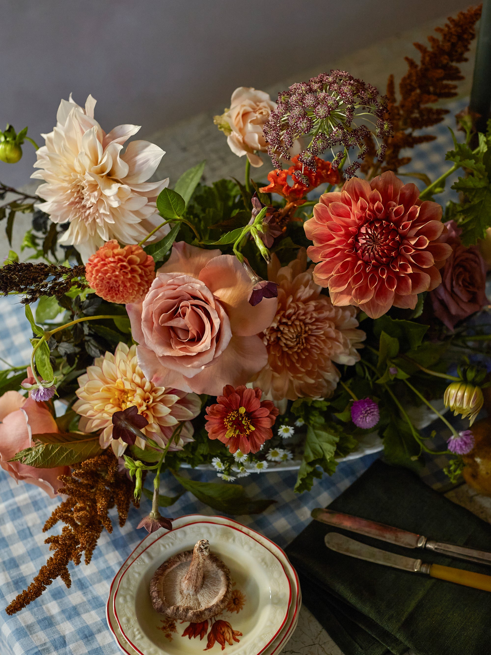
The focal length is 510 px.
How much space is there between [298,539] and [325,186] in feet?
2.01

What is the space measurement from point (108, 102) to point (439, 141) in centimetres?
63

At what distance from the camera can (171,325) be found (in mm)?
386

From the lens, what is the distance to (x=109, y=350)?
0.49m

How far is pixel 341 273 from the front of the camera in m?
0.41

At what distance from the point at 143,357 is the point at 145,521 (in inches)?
5.3

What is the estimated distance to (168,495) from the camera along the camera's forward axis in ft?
1.89

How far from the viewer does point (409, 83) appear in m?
0.62

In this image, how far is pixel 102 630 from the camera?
0.49m

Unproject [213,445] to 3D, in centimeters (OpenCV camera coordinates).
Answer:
(-3, 12, 51)

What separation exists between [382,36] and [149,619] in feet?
4.18

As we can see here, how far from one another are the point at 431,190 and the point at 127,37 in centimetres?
68

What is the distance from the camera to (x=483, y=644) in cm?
44

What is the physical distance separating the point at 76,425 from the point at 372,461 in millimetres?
332

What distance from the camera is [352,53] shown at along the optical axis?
47.1 inches

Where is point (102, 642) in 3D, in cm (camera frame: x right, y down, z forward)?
(-14, 30, 48)

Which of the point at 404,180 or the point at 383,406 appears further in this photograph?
the point at 404,180

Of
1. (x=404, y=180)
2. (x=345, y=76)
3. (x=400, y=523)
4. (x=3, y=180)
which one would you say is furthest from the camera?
(x=3, y=180)

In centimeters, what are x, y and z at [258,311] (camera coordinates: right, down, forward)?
(1, -1, 41)

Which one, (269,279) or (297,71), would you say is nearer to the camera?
(269,279)

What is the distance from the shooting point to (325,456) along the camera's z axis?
0.50 m

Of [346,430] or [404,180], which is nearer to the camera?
[346,430]

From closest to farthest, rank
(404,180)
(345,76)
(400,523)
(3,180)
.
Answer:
(345,76), (400,523), (404,180), (3,180)
